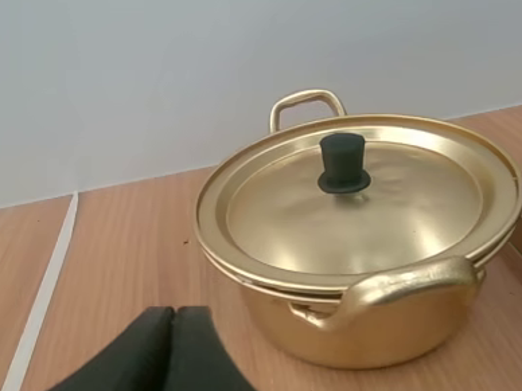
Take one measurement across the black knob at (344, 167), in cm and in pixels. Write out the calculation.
Real size: about 3.1 cm
Edge pixels: (344, 133), (344, 192)
Size in pixels = 192 - 133 = 59 px
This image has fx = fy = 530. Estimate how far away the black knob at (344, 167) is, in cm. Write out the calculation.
Distance = focal length * real size / size in pixels = 530 * 3.1 / 59 = 27.8 cm
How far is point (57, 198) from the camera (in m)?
0.505
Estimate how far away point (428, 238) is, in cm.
23.8
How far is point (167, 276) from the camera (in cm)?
36.9
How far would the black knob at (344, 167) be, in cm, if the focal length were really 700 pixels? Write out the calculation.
Distance = focal length * real size / size in pixels = 700 * 3.1 / 59 = 36.8 cm
